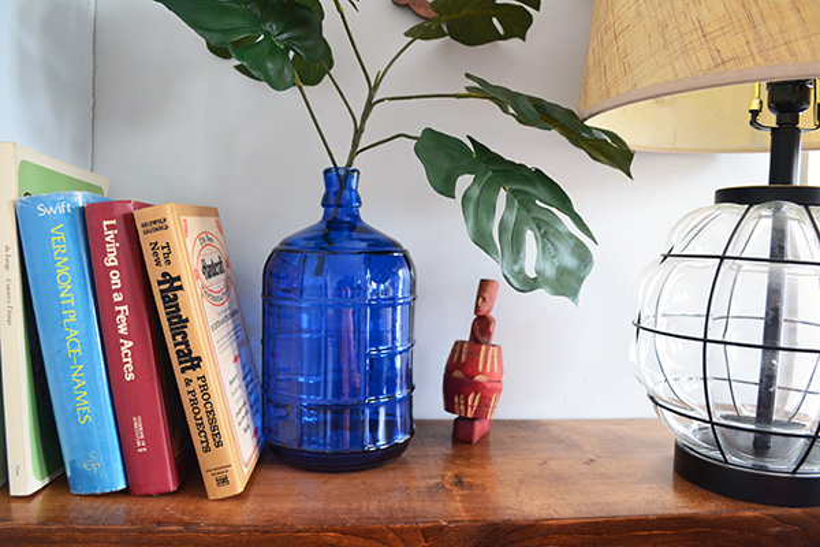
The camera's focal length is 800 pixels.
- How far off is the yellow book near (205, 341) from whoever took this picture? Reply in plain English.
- I'd estimate 61.8 cm.
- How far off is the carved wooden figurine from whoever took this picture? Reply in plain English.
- I'd estimate 73.2 cm.
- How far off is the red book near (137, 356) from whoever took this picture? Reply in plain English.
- I'd estimate 61.1 cm.
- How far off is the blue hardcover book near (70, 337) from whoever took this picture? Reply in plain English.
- I'd estimate 59.9 cm.
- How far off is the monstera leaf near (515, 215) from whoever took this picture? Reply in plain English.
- I'd estimate 63.3 cm.
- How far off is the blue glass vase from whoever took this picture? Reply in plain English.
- I'd estimate 68.4 cm.
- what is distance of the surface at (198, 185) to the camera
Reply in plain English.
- Looks like 80.4 cm.
